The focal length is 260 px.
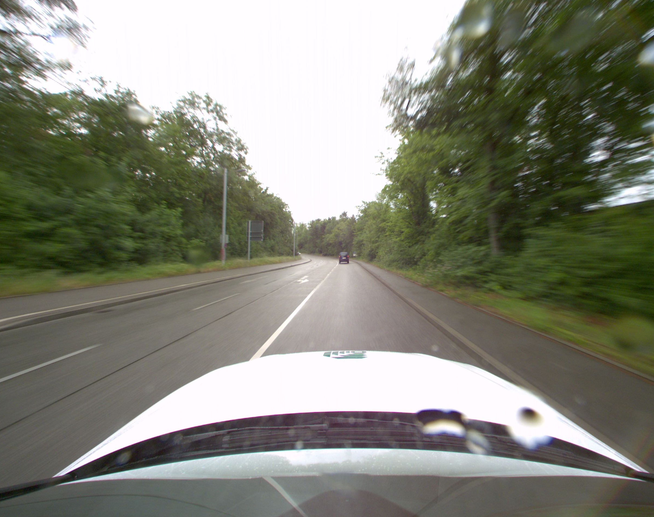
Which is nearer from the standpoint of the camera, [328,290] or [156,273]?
[328,290]

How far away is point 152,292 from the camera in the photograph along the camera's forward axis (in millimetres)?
10328

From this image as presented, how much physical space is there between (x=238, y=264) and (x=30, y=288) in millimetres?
16699

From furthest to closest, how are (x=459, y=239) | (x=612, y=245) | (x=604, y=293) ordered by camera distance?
(x=459, y=239)
(x=612, y=245)
(x=604, y=293)

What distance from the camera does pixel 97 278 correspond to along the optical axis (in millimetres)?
12022

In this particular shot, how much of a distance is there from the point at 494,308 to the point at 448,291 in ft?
9.22

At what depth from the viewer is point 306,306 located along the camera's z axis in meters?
7.66

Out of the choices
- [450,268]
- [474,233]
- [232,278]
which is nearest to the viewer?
[450,268]

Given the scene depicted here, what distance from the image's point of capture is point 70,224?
40.3 ft

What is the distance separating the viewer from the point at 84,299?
8629mm

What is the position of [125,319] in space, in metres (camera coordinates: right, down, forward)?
(-4.74, 1.41, 6.57)

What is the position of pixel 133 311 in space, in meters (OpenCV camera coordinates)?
(-5.19, 1.40, 7.45)

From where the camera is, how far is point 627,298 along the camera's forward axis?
3799 millimetres

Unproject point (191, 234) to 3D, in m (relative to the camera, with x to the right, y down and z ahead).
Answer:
(-11.19, -1.98, 22.66)

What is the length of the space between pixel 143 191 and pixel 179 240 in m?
4.83

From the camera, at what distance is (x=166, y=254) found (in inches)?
747

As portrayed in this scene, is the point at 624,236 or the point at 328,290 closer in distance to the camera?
the point at 624,236

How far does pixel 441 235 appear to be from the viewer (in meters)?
15.3

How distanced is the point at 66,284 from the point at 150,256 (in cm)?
599

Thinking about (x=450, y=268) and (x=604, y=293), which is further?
(x=450, y=268)

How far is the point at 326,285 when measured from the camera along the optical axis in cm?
1304

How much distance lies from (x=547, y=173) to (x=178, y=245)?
2192 cm

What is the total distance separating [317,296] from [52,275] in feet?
30.8
